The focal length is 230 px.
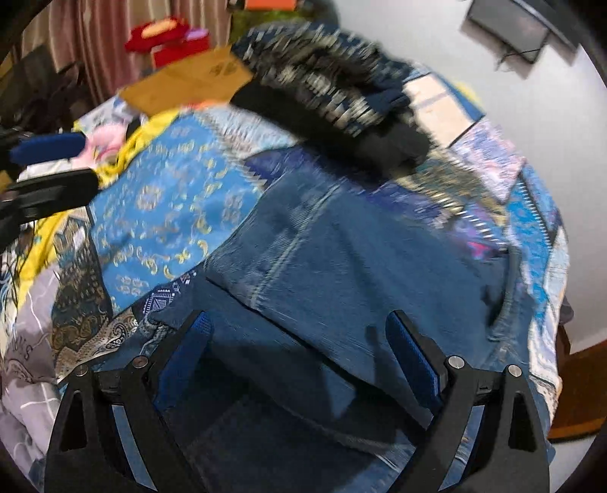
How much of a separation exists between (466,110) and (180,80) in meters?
0.75

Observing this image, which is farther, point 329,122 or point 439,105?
point 439,105

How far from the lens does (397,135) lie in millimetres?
249

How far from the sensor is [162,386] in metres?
0.06

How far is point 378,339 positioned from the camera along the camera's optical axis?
113mm

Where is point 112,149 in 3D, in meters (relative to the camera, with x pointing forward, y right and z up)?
(0.376, -0.424, 0.234)

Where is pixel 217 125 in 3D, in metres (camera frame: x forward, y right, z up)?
(0.242, -0.095, 0.151)

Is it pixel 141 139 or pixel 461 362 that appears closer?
pixel 461 362

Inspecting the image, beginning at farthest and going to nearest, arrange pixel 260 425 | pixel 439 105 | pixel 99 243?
1. pixel 439 105
2. pixel 99 243
3. pixel 260 425

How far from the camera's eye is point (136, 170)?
21.2 cm

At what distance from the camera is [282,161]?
25.0cm

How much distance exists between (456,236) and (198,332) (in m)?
0.27

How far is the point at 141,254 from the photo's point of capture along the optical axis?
18.4 cm

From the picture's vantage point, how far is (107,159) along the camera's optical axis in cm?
34.3

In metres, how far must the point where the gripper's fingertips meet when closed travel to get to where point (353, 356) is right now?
0.04

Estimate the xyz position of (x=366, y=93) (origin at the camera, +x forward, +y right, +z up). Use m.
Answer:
(0.203, 0.075, 0.170)

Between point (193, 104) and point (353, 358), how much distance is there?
550 millimetres

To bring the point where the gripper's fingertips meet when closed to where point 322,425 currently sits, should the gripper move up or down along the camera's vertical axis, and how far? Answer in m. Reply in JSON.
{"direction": "down", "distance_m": 0.053}

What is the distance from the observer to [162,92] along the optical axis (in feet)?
1.36

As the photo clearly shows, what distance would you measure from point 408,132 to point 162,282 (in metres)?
0.34

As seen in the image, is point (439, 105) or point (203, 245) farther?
point (439, 105)

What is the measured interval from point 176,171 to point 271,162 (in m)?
0.10

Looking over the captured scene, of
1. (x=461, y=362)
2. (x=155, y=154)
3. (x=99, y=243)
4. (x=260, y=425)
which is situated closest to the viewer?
(x=461, y=362)

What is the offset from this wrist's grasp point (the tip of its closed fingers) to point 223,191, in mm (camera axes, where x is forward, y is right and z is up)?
(80, -70, 93)

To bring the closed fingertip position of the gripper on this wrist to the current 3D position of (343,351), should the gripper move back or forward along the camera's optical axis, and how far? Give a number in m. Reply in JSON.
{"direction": "back", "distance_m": 0.022}

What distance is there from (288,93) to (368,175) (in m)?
0.14

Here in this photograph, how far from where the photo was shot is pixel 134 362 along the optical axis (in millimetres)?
64
